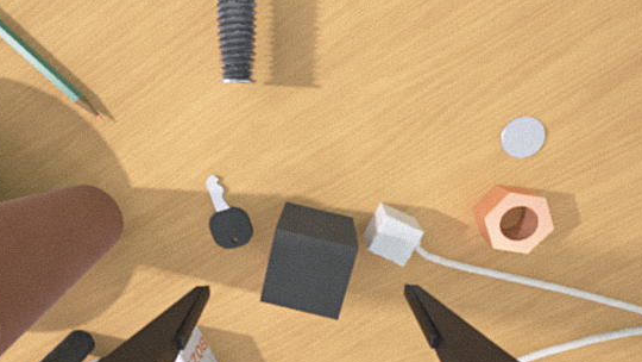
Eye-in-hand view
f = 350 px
Please report the distance between the lens and the bolt located at (237,18). Reply in plain English.
Answer: It's about 16.1cm away.
Let me know the depth of the nut located at (523,229). Reply in plain English.
Answer: The depth is 20.3cm.
Roughly how far is the cup located at (7,272) from the bolt located at (237,18) in the actual scene? Reply in plain English.
Answer: Around 14.1cm, point to point.
What distance separates the coin located at (522,137) from the point at (300,282)? Reply in plain English.
Answer: They're about 14.3cm apart.
Please tell me the depth of the cup located at (7,272) as seen from the camera. Reply in plain English.
Answer: It's about 13.1cm away.
Which of the point at (381,301) and the cube located at (310,261) is at the front, depth-wise? Reply in plain English.
Answer: The cube located at (310,261) is nearer.
